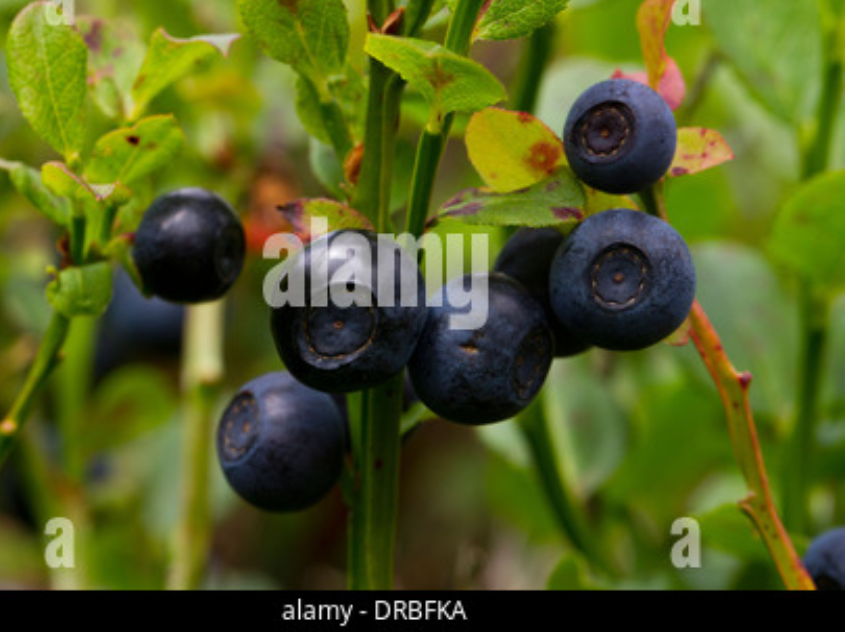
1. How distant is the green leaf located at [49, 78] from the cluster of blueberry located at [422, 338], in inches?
Looks like 1.0 inches.
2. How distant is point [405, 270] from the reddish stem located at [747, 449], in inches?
Looks like 0.9 inches.
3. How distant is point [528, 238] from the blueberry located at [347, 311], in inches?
Looks like 0.5 inches.
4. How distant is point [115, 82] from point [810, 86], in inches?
Looks like 2.1 inches.
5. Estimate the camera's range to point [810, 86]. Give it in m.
It's roughly 0.119 meters from the lens.
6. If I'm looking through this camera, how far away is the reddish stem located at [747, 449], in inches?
The reddish stem located at [747, 449] sits about 3.6 inches away.
